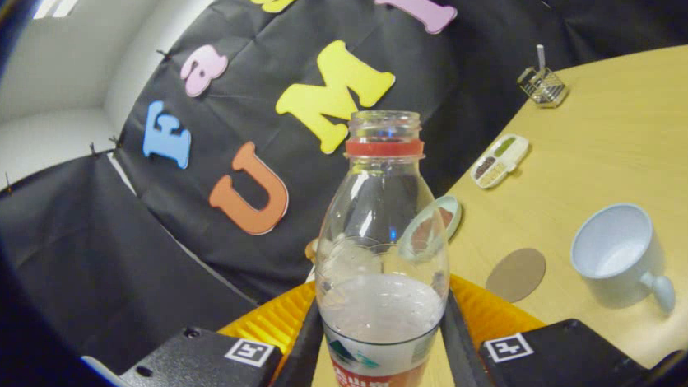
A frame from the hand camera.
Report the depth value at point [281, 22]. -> 821 mm
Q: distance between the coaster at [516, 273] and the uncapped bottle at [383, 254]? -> 320 mm
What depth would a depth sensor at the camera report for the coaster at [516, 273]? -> 304 mm
